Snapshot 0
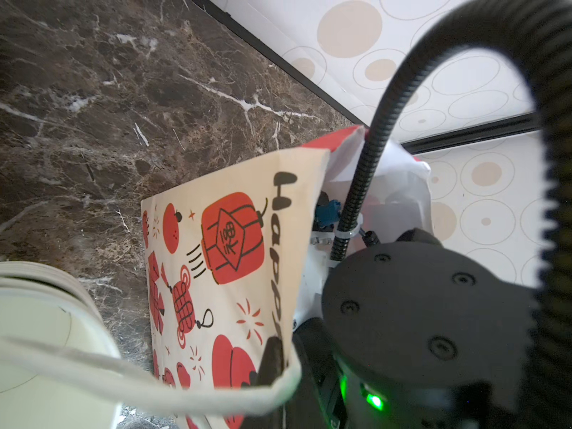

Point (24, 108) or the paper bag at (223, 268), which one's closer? Of the paper bag at (223, 268) and point (24, 108), the lower depth value goes to the paper bag at (223, 268).
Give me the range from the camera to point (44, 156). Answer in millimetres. Point (44, 156) lies at roughly 223 millimeters from the camera.
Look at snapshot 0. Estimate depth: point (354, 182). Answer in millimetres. In camera coordinates, point (354, 182) has a depth of 99 millimeters.
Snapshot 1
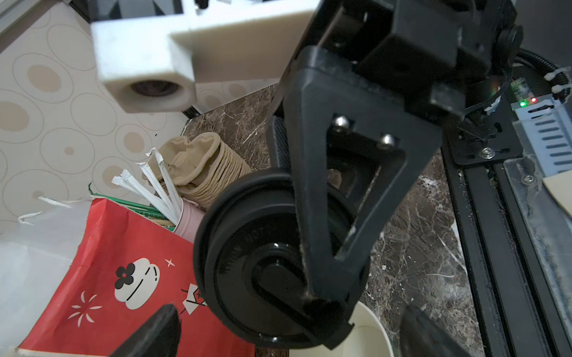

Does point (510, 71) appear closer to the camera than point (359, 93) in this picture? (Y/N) N
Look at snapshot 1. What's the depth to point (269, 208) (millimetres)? The camera's distance to point (269, 208) comes out to 102 millimeters.
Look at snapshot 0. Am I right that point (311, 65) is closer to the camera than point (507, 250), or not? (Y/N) Y
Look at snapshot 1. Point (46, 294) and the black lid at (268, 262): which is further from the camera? In terms of distance to the camera, between point (46, 294) and the black lid at (268, 262) the larger belongs to point (46, 294).
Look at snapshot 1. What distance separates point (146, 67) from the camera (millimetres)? The z-distance from the camera to point (146, 67) is 88 millimeters.
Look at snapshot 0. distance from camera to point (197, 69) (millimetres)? The camera is separated from point (197, 69) by 324 millimeters.
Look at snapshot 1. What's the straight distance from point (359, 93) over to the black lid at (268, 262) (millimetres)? From point (359, 93) to the black lid at (268, 262) it is 75 millimeters.
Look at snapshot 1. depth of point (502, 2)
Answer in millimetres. Relative to the camera, point (502, 2) sits at a depth of 226 millimeters.
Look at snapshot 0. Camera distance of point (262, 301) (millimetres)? Point (262, 301) appears at a camera distance of 107 millimeters.
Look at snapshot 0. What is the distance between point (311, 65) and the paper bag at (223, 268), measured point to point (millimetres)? Between point (311, 65) and the paper bag at (223, 268), the distance is 467 millimeters.
